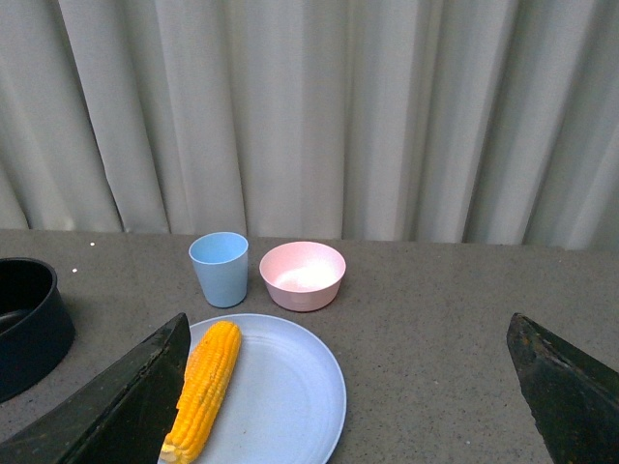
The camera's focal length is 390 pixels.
tool tip to the plate @ (290, 396): 334 millimeters
